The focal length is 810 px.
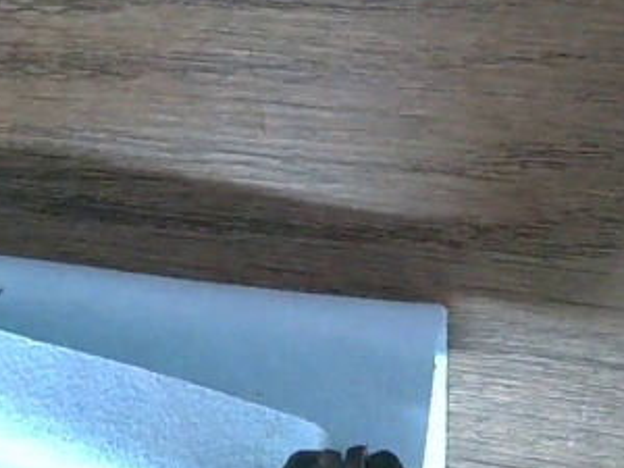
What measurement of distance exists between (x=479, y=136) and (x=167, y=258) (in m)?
0.054

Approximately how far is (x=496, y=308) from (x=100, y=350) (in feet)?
0.191

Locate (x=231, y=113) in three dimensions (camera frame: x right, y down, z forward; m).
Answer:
(-0.012, -0.018, 0.122)

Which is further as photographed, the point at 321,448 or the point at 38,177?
the point at 38,177

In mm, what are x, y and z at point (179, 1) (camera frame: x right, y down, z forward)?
(-19, -34, 118)

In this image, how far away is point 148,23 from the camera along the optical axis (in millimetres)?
121

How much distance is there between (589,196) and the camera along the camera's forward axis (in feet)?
0.367

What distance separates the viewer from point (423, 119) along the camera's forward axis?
114 mm

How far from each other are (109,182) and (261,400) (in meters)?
0.045

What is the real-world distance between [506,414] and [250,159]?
0.056 meters

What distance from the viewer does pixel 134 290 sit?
0.125 metres

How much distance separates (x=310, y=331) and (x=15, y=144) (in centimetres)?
5.9

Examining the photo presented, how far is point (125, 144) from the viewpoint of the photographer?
0.128 metres

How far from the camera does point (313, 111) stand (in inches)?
4.66

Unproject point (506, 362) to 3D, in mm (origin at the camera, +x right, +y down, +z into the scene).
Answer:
(30, 20, 123)

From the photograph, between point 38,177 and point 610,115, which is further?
point 38,177

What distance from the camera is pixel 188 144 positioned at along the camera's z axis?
0.125 m

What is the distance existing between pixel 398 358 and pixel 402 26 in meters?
0.046

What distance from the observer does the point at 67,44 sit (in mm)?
125

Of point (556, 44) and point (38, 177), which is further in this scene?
point (38, 177)

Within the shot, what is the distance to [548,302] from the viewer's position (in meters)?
0.118
